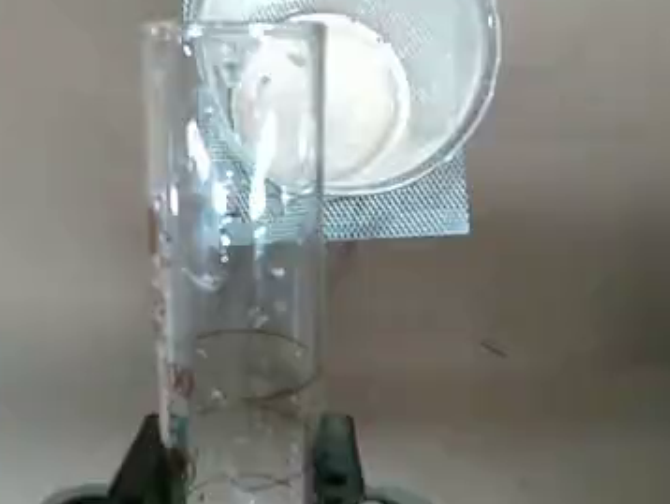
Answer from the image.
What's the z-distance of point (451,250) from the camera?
about 46.8 centimetres
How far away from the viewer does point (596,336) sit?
about 48.0 centimetres
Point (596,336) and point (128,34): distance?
about 35.4 centimetres
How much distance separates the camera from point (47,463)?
about 44.2 centimetres
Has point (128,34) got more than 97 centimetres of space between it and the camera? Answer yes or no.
no
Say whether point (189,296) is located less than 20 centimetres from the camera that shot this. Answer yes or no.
yes
